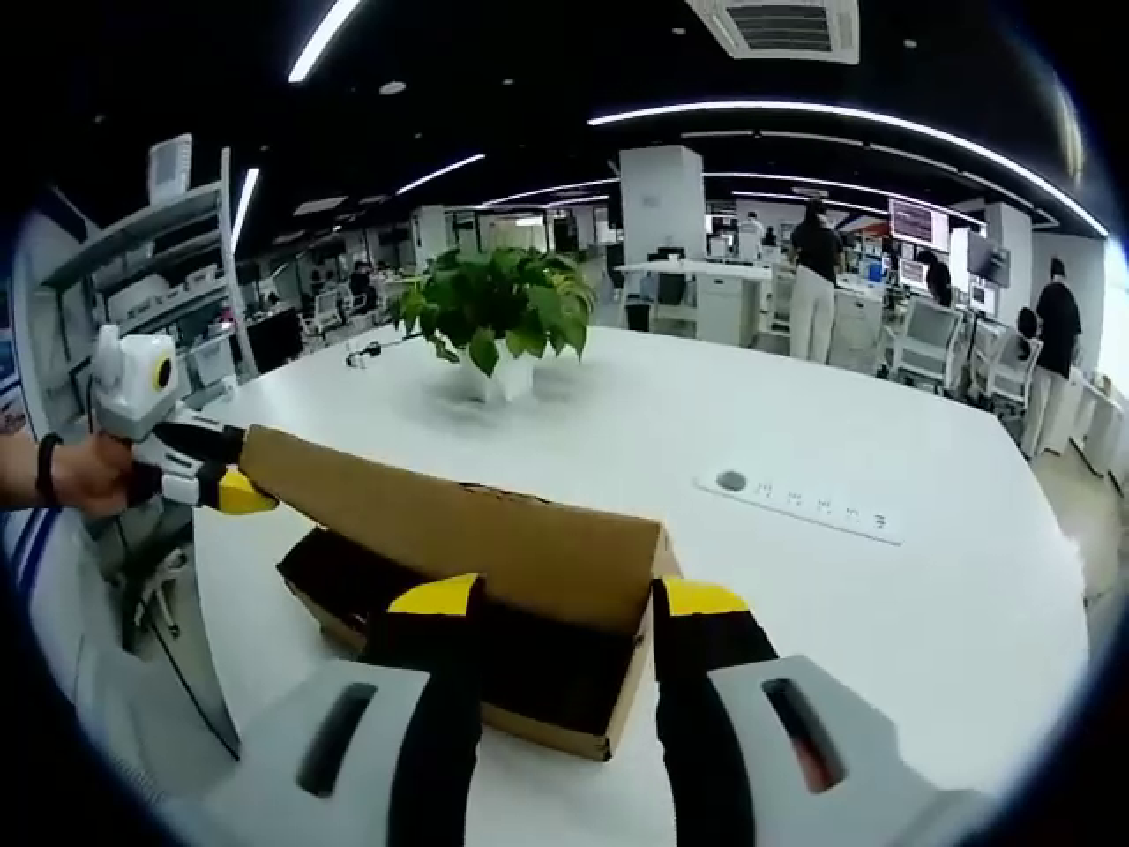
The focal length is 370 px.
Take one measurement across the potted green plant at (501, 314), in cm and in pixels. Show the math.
Real size ≈ 26.3 cm
Edges: (457, 362), (557, 255)
Size in pixels = √((557 − 457)² + (362 − 255)²) = 146 px
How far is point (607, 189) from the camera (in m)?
5.174
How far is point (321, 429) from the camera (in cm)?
66.4
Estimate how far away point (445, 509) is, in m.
0.137
